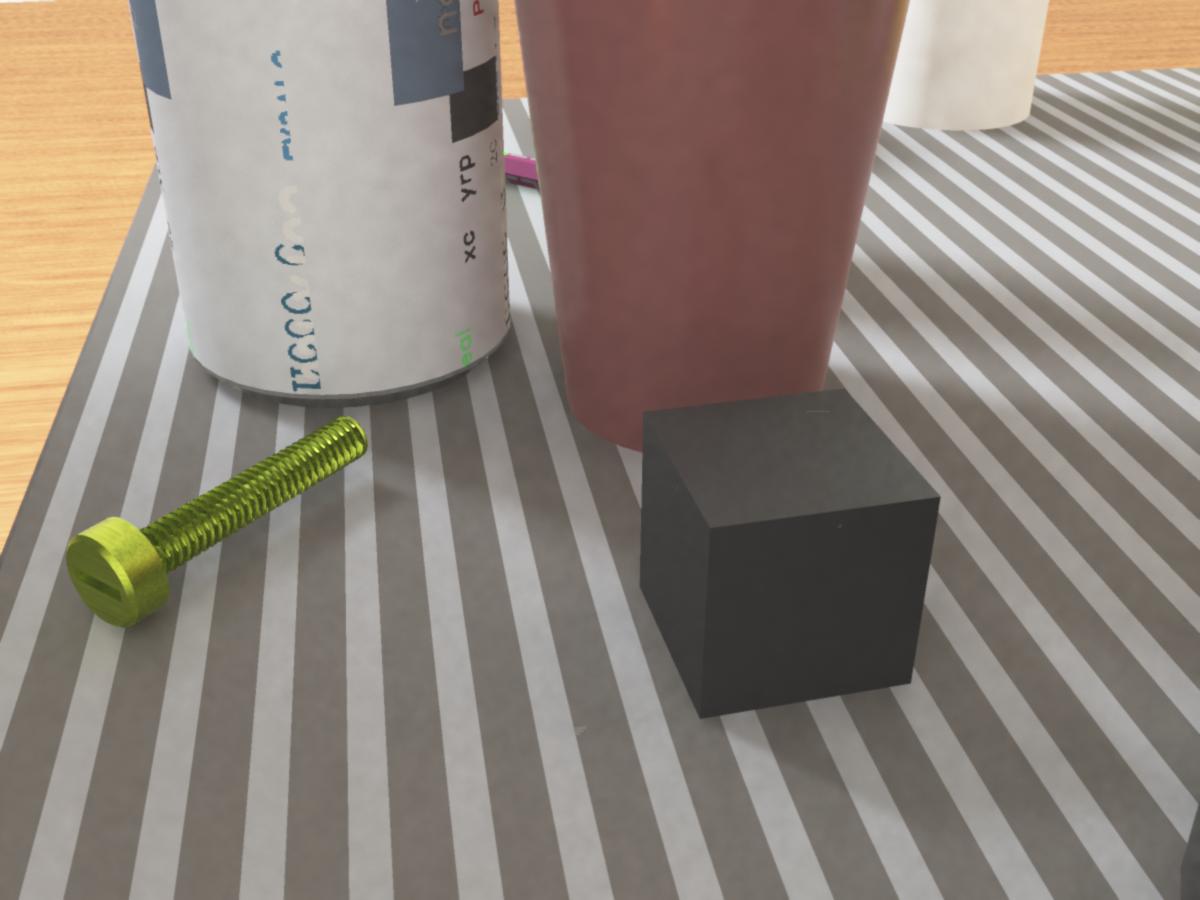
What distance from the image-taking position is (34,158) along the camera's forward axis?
9.171 ft

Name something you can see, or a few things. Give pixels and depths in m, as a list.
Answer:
- bolt [144,557]: 0.181 m

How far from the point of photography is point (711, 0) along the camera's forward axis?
181 mm

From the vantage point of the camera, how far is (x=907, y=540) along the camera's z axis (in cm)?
16.3

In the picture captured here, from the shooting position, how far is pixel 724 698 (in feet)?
0.554

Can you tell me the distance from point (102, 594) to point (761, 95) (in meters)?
0.120

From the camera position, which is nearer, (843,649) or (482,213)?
(843,649)

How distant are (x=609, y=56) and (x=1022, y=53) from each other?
257 mm

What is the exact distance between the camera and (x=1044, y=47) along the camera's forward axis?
3.729 m

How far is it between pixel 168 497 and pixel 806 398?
10.9 cm

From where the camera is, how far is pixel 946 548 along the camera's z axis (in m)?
0.204

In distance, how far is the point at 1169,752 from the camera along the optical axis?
164mm

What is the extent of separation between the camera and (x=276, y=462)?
206 millimetres

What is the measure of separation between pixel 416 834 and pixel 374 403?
0.361 feet

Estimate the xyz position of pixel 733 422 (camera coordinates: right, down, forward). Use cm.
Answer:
(1.9, -0.4, 17.7)

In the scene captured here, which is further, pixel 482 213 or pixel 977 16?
pixel 977 16

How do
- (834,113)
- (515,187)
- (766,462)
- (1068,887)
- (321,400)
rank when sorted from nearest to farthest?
(1068,887), (766,462), (834,113), (321,400), (515,187)

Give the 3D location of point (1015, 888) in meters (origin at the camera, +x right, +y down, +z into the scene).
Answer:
(0.047, 0.050, 0.145)
